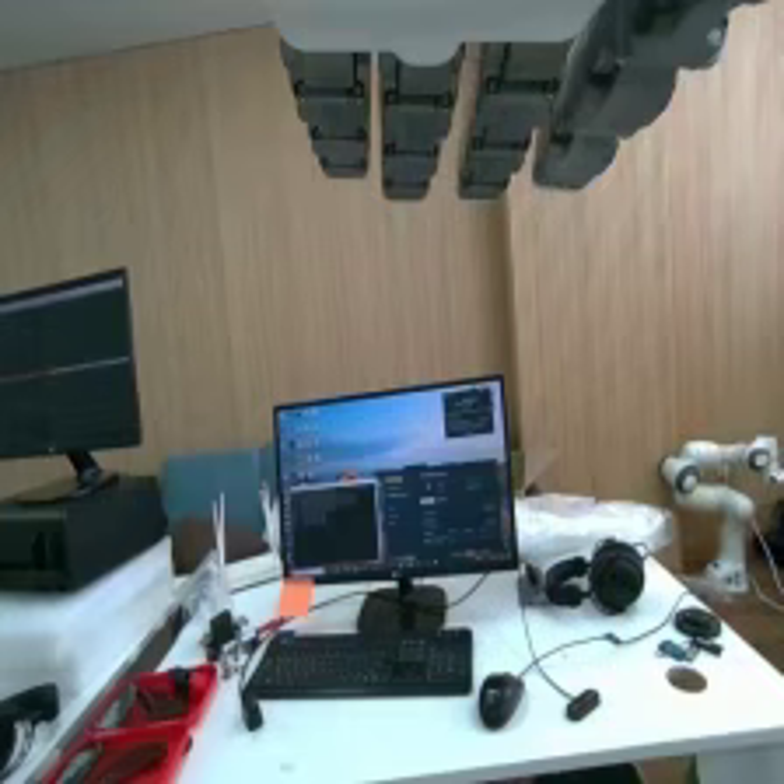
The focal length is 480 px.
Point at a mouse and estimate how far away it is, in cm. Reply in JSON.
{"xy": [502, 691], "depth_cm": 80.9}
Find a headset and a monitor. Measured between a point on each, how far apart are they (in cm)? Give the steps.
Headset: pixel (614, 579), depth ≈ 102.0 cm
Monitor: pixel (400, 484), depth ≈ 109.9 cm
Offset across the image ≈ 47.7 cm
Depth offset = 109.9 - 102.0 = 7.9 cm
Total distance = sqrt(offset across the image^2 + depth offset^2) = sqrt(47.7^2 + 7.9^2) = 48.3 cm
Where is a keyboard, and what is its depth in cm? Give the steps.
Location: (292, 666)
Edges: (260, 667), (470, 663)
Apparent size = sqrt((470 - 260)^2 + (667 - 663)^2) = 210 px
Actual size ≈ 42.6 cm
Distance = focal length * actual size / apparent size = 480 * 42.6 / 210 = 97.4 cm
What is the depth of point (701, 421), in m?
2.687
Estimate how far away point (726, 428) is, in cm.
269.7
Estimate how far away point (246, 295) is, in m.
2.706
